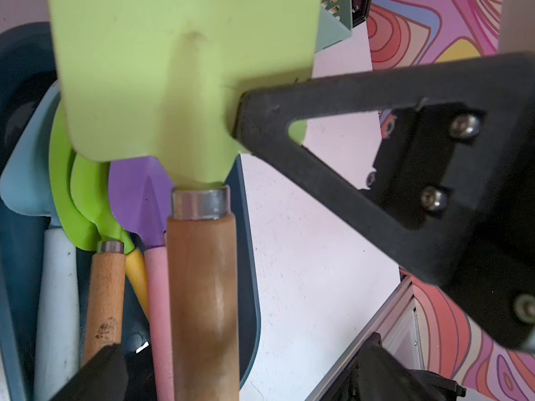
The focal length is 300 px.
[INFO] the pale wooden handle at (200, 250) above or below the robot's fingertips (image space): above
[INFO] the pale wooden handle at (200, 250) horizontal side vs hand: left
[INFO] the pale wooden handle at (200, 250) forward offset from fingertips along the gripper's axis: 12 millimeters
